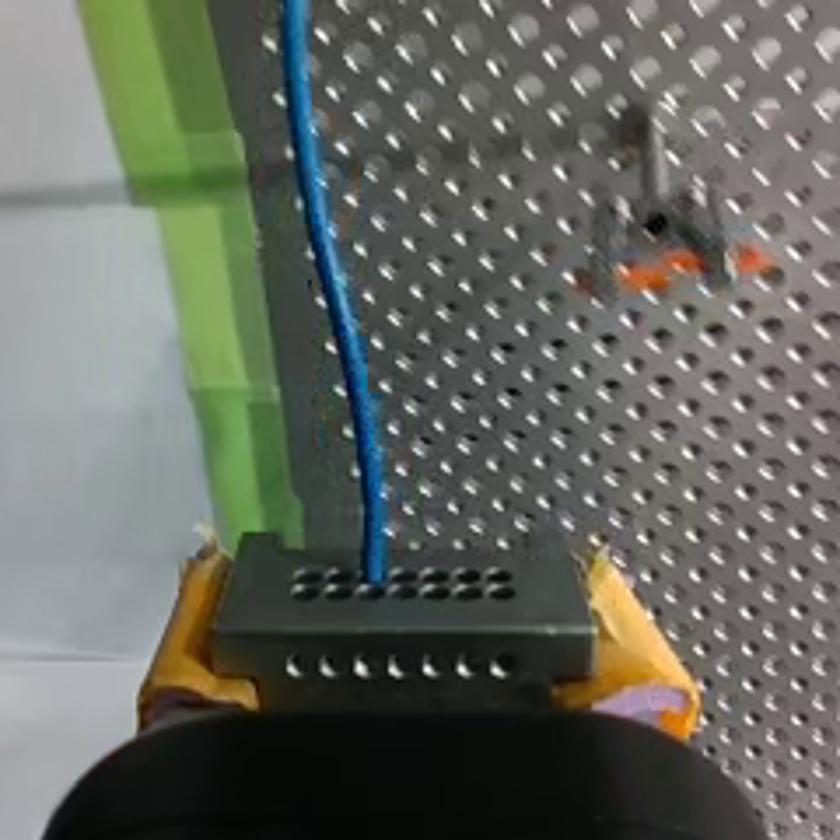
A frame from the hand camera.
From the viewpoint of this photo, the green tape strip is 41.3 centimeters away.
